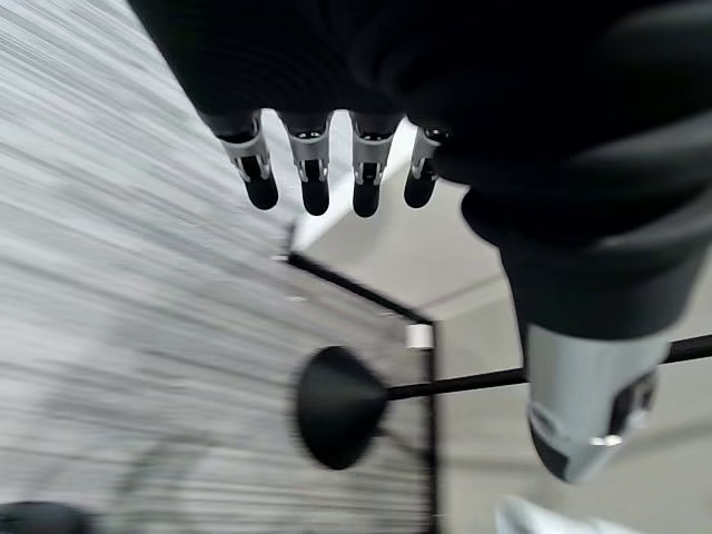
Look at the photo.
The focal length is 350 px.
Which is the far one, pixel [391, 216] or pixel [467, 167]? Out of pixel [391, 216] and pixel [467, 167], the one further from the camera is pixel [391, 216].
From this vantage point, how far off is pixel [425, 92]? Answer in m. Looking through the camera, pixel [425, 92] is about 0.062 m away.
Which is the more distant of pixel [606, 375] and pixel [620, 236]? Of pixel [606, 375] and pixel [620, 236], the camera is farther from pixel [606, 375].
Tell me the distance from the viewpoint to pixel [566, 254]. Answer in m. The range from the camera to pixel [566, 254] is 0.080 m.
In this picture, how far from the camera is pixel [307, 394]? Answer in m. The camera's distance to pixel [307, 394] comes out to 0.827 m.
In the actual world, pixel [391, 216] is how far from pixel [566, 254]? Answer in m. From pixel [391, 216] to pixel [566, 254] it is 0.739 m.
